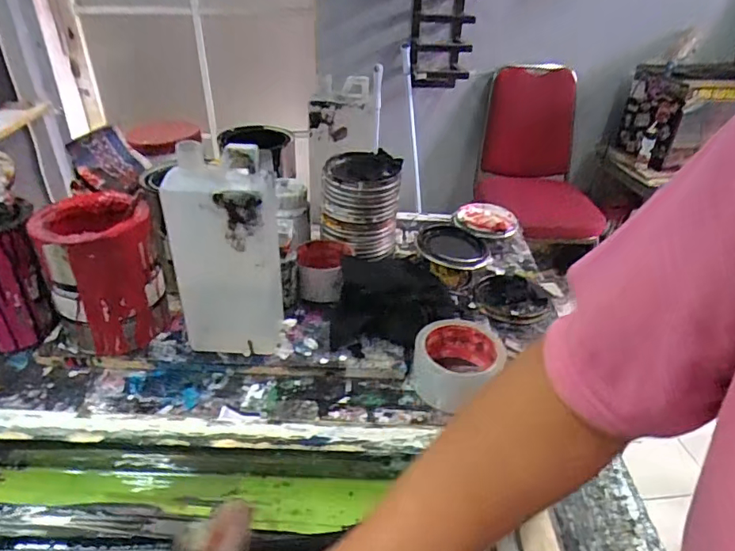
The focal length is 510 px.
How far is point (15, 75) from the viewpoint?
1.648 metres

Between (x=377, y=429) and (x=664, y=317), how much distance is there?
25.9 centimetres

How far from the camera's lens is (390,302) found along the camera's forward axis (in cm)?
64.9

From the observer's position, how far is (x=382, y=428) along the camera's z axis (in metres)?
0.445

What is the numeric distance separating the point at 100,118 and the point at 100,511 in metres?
1.936

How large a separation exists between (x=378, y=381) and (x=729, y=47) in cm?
212.3

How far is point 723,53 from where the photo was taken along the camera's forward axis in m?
1.878

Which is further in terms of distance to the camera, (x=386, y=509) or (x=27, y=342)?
(x=27, y=342)

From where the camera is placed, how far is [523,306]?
67.0 centimetres

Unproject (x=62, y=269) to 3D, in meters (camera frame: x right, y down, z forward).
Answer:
(-0.295, -0.006, 0.489)

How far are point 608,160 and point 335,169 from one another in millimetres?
1652

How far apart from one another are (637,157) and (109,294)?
1.964 meters

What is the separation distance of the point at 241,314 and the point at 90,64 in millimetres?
1799

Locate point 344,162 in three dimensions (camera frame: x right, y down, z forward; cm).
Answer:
(-3.2, -15.4, 69.3)

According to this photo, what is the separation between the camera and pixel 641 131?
1.905 m

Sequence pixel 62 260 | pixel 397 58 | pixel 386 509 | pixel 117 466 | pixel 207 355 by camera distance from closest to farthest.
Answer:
pixel 386 509, pixel 117 466, pixel 62 260, pixel 207 355, pixel 397 58

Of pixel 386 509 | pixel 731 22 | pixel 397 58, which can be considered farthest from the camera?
pixel 731 22

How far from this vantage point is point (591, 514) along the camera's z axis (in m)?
0.427

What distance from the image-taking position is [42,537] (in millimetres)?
395

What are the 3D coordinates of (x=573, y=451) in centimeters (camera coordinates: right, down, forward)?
(13.5, 11.5, 33.2)

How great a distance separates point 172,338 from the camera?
1.872 ft

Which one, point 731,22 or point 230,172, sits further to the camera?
point 731,22

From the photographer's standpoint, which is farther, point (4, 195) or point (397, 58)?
point (397, 58)
